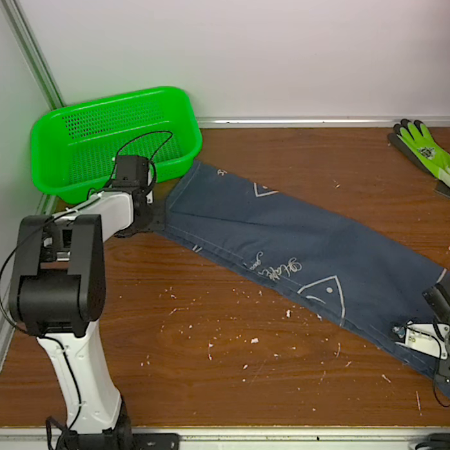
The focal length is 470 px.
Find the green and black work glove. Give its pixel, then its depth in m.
(440, 165), 1.118 m
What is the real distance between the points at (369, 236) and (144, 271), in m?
0.487
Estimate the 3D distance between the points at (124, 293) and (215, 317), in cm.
19.4
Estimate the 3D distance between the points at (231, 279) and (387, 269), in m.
0.317
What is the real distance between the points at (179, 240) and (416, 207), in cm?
53.5
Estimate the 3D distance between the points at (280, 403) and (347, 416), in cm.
11.5
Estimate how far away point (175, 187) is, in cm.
109.4
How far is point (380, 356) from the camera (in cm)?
85.6
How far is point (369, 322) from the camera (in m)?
0.870
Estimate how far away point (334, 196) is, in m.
1.090
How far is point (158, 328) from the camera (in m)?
0.890
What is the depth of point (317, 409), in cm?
79.8
